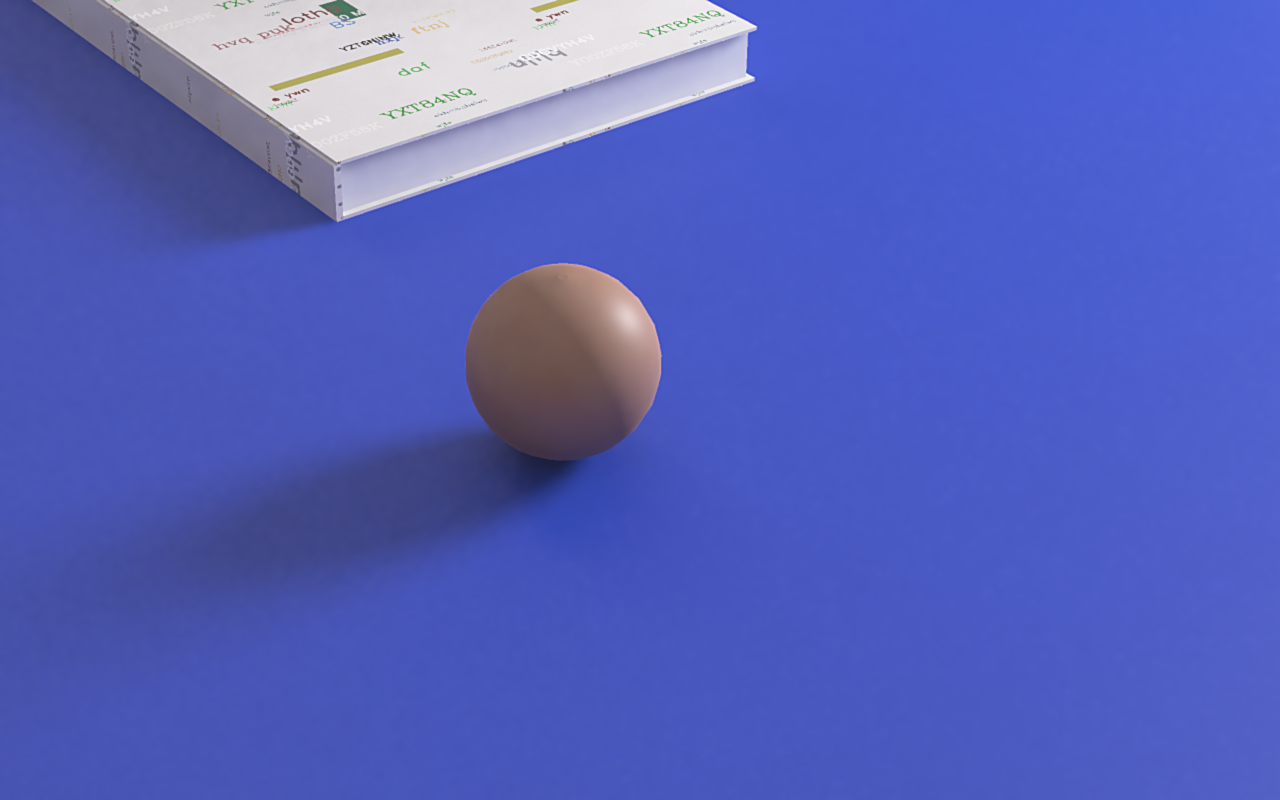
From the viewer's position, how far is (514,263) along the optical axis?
61.1 cm

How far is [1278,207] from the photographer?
64.2 cm

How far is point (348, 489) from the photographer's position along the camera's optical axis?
52.8 centimetres

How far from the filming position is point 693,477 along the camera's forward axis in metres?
0.534

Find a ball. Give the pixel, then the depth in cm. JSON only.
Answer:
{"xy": [562, 362], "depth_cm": 51.1}

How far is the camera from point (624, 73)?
67.0 centimetres

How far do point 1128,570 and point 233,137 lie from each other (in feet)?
0.922

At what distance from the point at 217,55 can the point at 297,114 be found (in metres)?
0.044

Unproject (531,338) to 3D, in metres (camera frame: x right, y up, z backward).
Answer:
(-0.023, 0.013, -0.512)

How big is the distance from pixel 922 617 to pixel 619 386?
0.263 ft

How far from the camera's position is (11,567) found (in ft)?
1.649

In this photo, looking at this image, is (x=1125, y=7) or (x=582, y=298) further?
(x=1125, y=7)

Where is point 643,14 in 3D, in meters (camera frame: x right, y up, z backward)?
(0.001, 0.110, -0.698)

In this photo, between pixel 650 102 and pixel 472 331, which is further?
pixel 650 102

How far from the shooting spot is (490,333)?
518mm

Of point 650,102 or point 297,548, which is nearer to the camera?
point 297,548

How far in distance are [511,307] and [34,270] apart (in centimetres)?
15.1

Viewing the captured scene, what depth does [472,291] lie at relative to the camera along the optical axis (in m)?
0.599
